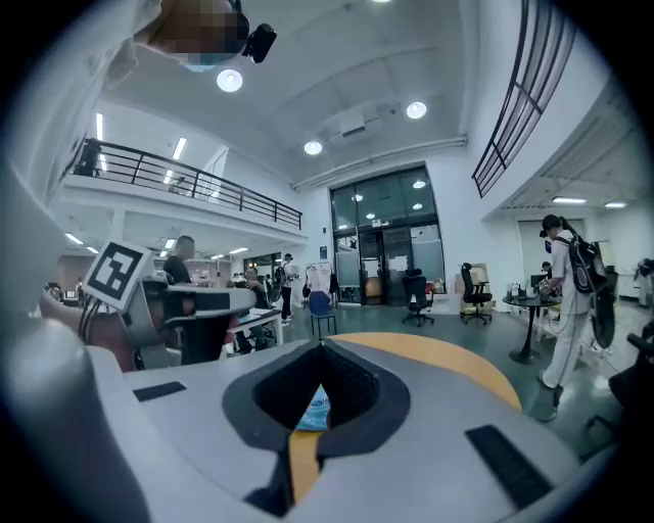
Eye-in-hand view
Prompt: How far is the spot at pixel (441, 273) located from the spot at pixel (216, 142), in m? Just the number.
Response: 7.45

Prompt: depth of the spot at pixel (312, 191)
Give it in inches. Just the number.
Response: 218

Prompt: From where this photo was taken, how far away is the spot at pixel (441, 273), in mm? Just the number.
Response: 3727

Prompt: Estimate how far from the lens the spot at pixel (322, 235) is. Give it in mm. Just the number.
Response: 5303

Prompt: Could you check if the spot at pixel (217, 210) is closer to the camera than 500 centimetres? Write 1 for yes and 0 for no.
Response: 1

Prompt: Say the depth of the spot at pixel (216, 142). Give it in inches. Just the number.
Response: 126

